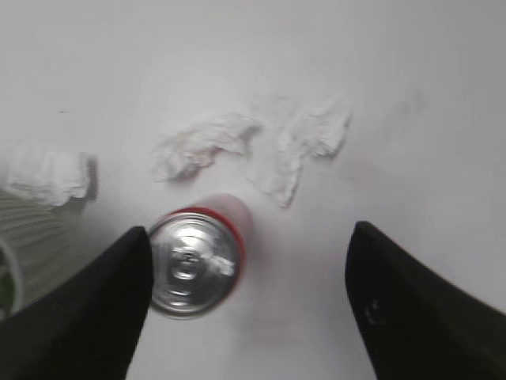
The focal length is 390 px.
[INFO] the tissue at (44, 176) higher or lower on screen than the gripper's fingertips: higher
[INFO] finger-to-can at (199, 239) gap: 8.0 centimeters
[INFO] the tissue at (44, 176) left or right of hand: left
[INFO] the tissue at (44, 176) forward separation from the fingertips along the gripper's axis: 20.6 centimeters
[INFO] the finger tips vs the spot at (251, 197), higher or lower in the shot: lower
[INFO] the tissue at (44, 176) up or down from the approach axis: down
